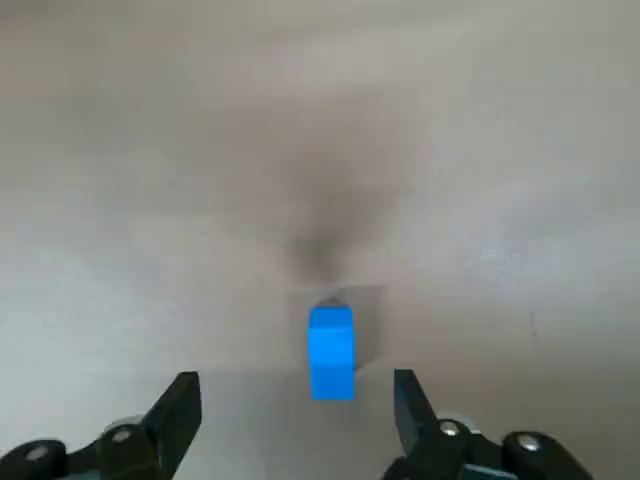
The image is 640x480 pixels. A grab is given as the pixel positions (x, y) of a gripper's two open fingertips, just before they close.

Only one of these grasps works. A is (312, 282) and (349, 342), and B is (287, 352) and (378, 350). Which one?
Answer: B

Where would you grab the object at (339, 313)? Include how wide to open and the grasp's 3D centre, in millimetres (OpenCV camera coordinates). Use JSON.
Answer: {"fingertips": [[290, 338], [375, 338]], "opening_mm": 40, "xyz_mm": [6, 46, 186]}

